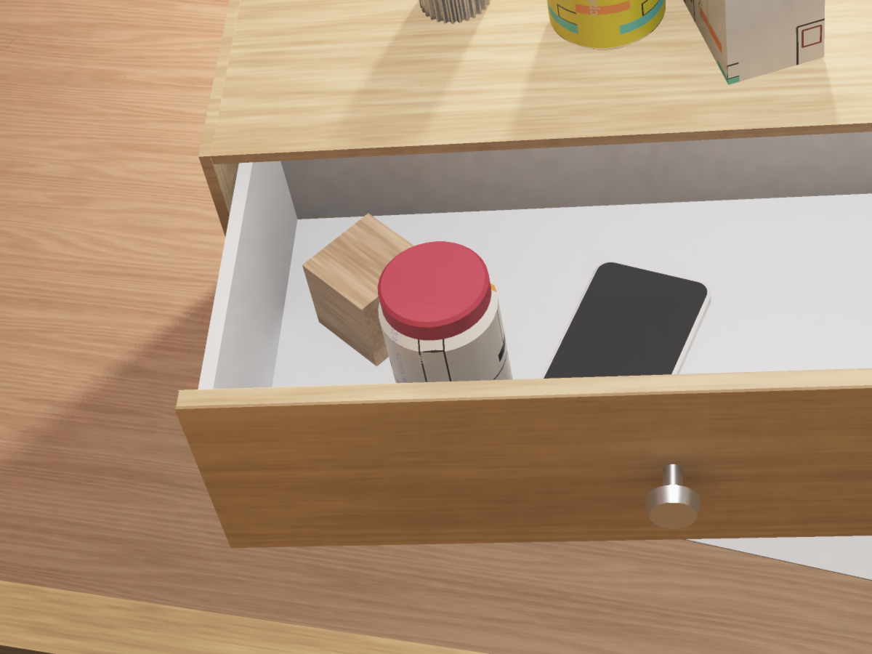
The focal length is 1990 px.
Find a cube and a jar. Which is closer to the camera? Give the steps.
Cube: at (354, 284), depth ≈ 114.1 cm
Jar: at (442, 316), depth ≈ 103.3 cm
Compare the depths: 103.3 < 114.1
Closer: jar
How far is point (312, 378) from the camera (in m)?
1.170
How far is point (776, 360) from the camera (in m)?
1.130
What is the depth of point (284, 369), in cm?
117.7
